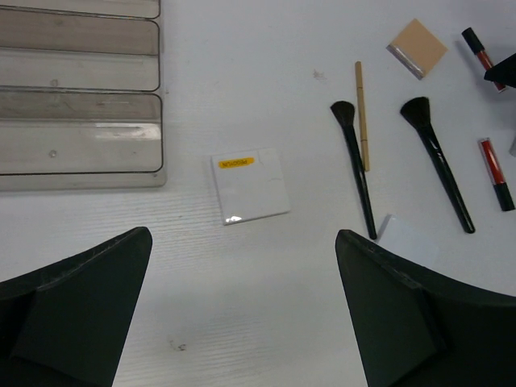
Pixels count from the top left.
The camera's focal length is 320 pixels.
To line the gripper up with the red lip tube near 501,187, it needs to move 34 cm to the right.
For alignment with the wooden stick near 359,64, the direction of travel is right.
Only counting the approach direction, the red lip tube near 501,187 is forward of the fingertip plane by 20 cm.
